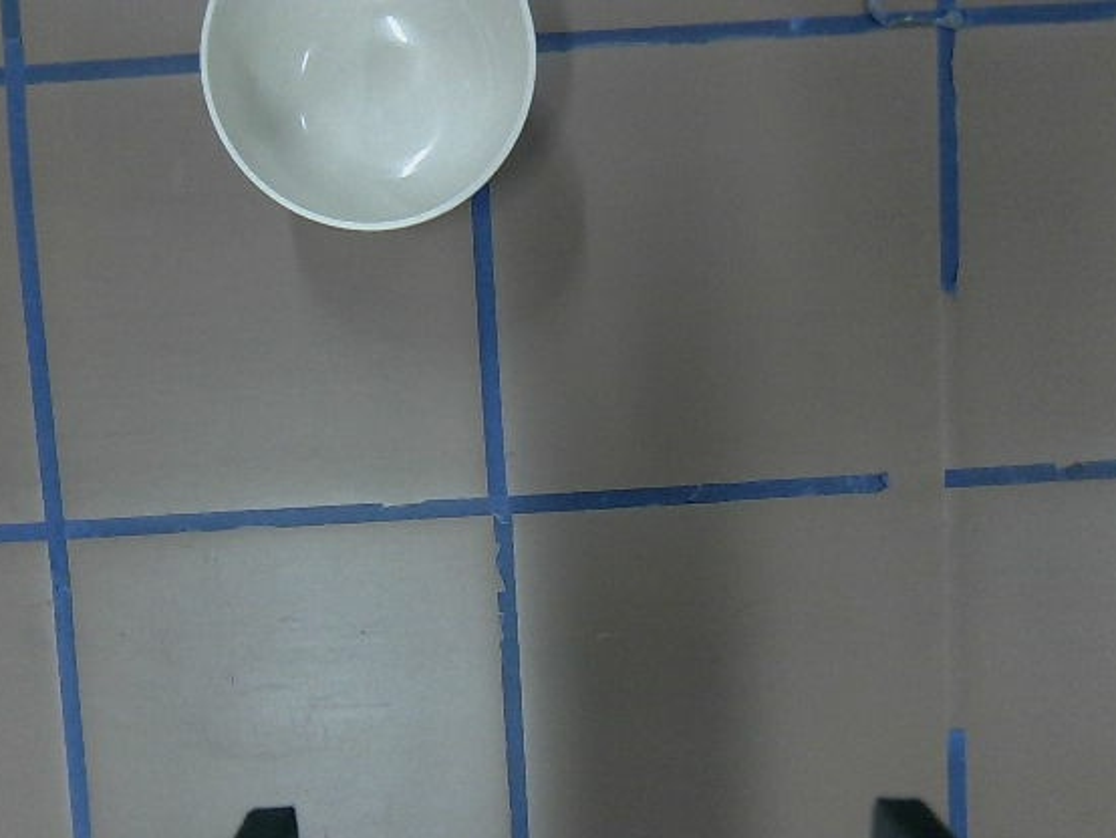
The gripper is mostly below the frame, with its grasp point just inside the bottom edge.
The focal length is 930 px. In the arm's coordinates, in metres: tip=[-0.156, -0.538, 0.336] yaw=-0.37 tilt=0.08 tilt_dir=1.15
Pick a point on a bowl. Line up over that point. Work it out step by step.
Bowl: pixel (369, 111)
Where the gripper would land: (533, 575)
Gap right in the image ≈ -0.079 m
Gap up in the image ≈ 0.242 m
Image right, in the arm's axes = (cos(yaw), sin(yaw)) = (cos(-0.37), sin(-0.37)) = (0.932, -0.362)
Image up, in the arm's axes = (-sin(yaw), cos(yaw)) = (0.362, 0.932)
Move = gap right * image right + gap up * image up = -0.079 * (0.932, -0.362) + 0.242 * (0.362, 0.932) = (0.014, 0.254) m
New position = tip + move = (-0.156, -0.538) + (0.014, 0.254) = (-0.142, -0.284) m
Length of the move = sqrt(0.014^2 + 0.254^2) = 0.254 m
Already lined up (within 0.02 m)? 0.254 >= 0.02, so no
